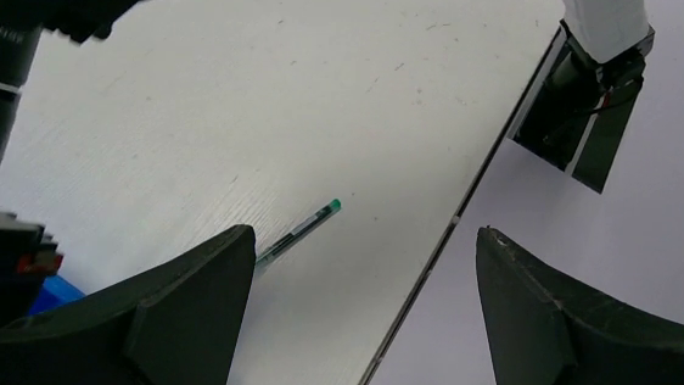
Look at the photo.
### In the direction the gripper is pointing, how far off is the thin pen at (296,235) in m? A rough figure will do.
0.17

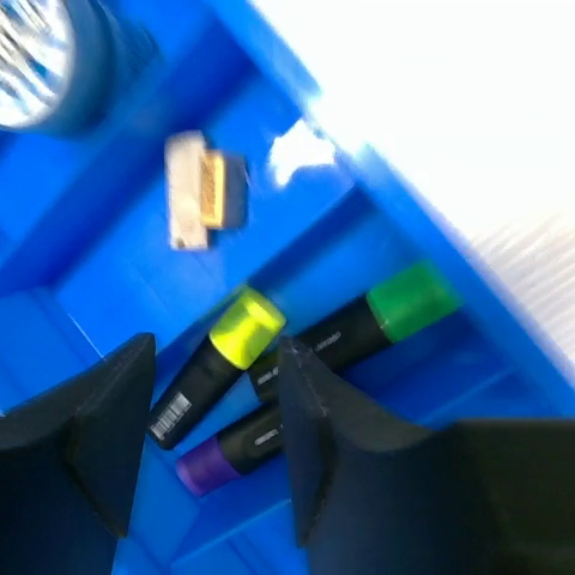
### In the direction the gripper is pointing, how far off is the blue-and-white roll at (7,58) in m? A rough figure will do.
0.11

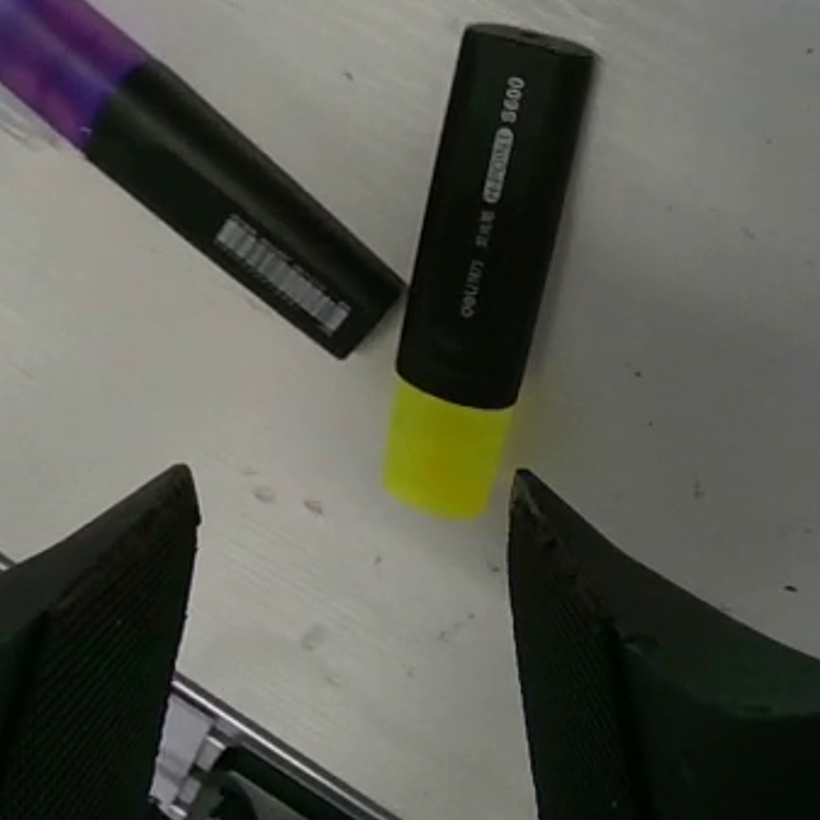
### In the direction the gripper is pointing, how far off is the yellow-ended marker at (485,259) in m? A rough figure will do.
0.05

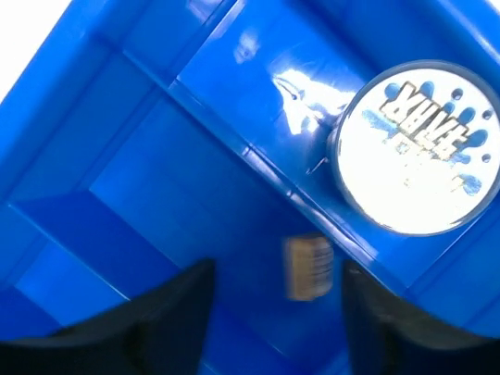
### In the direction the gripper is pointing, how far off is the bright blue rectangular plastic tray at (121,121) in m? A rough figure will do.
0.08

